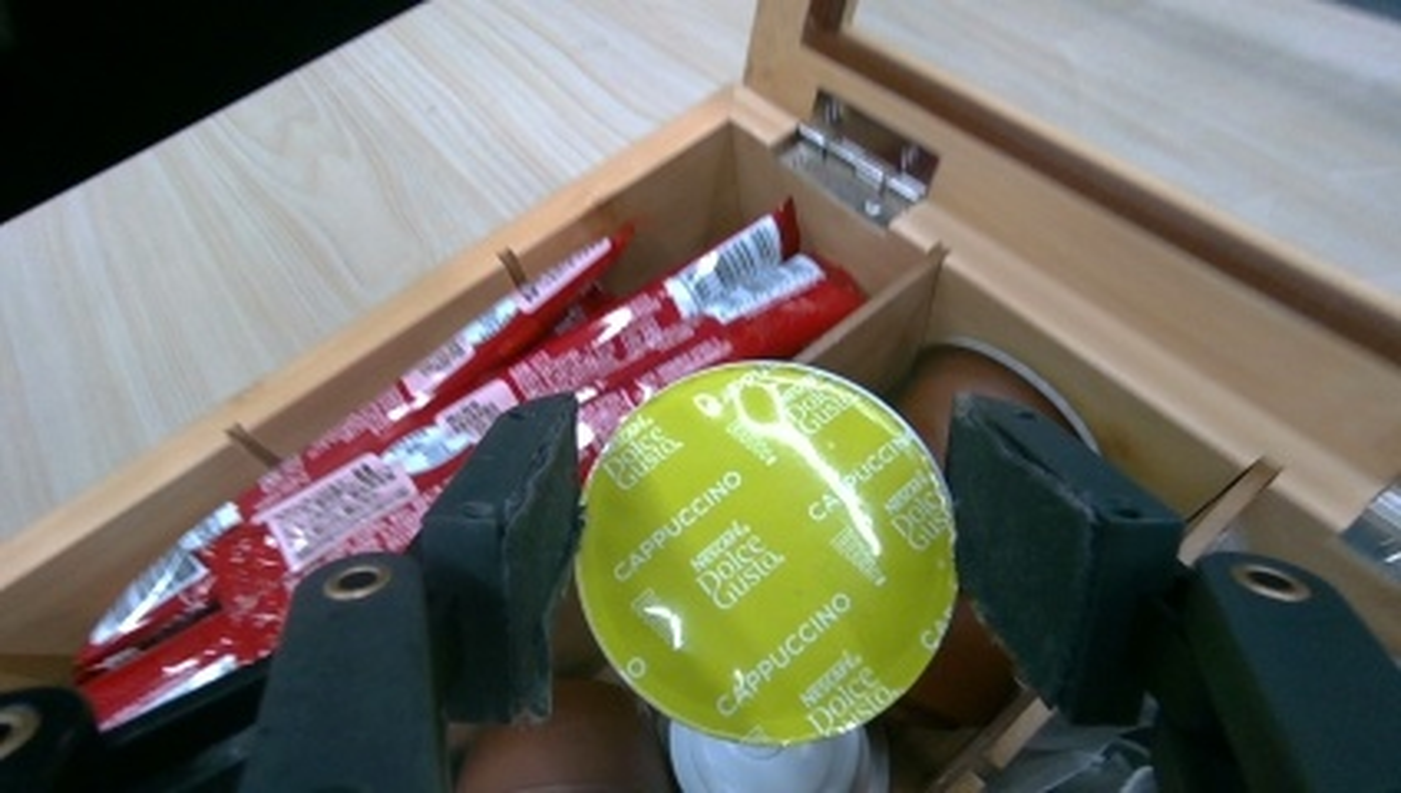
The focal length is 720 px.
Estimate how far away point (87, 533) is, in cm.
14.3
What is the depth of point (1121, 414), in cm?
13.5
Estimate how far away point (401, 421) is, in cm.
15.0
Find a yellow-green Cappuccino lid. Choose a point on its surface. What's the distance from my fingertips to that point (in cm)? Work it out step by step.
Where the fingertips would meet: at (755, 437), depth: about 11.2 cm
Yellow-green Cappuccino lid: at (764, 553), depth: about 8.3 cm
Ahead = object depth - fingertip depth = 8.3 - 11.2 = -2.9 cm
Right of the fingertips: about -0.1 cm
Down from the fingertips: about 1.2 cm
Total distance = sqrt(ahead^2 + right^2 + down^2) = sqrt((-2.9)^2 + (-0.1)^2 + 1.2^2) = 3.1 cm
